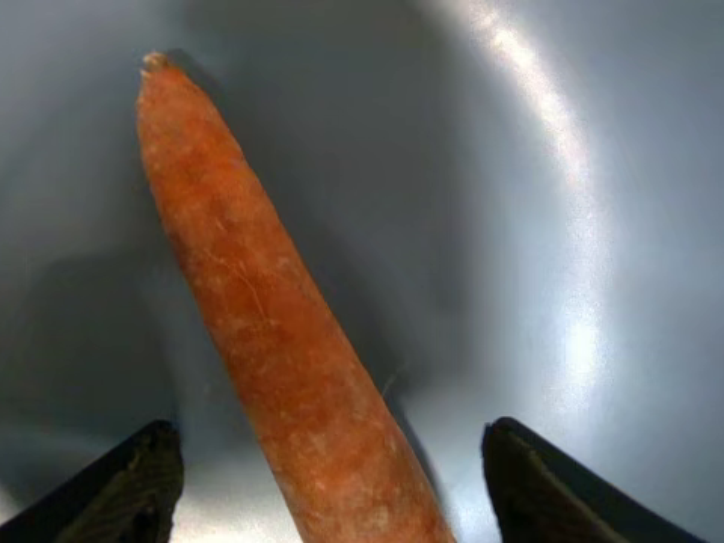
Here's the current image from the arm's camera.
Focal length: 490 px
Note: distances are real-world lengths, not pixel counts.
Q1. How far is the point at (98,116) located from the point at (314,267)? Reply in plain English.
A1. It comes to 0.050 meters.

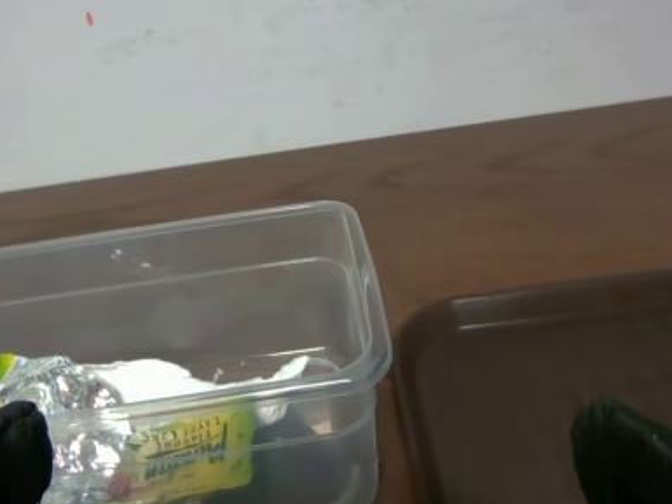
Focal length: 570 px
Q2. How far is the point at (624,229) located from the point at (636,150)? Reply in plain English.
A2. It comes to 0.136 meters.

